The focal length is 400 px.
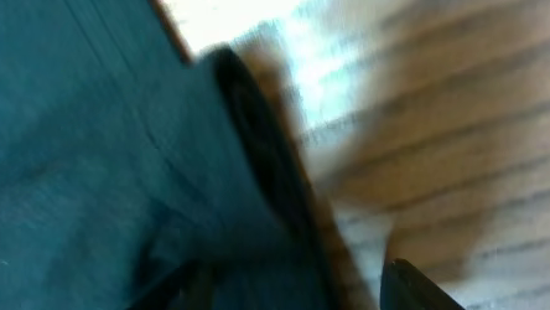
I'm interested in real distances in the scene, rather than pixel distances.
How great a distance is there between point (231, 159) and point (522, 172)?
69mm

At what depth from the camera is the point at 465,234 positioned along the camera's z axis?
0.092 metres

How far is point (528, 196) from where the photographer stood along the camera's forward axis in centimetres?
8.6

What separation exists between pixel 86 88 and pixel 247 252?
0.209 ft

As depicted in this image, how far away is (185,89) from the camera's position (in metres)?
0.106

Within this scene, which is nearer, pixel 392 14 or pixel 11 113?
pixel 392 14

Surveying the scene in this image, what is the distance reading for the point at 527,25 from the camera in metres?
0.076

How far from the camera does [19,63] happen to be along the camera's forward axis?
11.1cm

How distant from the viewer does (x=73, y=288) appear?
137mm

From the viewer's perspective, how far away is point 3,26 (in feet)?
0.349

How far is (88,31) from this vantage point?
0.337ft

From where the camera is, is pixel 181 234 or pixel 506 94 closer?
pixel 506 94

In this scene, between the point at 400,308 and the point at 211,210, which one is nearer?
the point at 400,308

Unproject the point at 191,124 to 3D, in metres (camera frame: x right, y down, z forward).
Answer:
(-0.022, -0.008, 0.108)

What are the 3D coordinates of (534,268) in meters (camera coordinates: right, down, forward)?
(0.060, 0.026, 0.091)

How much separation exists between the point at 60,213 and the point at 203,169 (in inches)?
2.07

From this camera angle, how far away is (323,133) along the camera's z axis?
93 millimetres

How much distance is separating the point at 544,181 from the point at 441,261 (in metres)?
0.029

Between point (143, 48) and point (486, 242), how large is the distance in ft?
0.312

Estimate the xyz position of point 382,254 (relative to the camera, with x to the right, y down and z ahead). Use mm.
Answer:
(26, 24, 98)

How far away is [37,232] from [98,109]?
50 mm
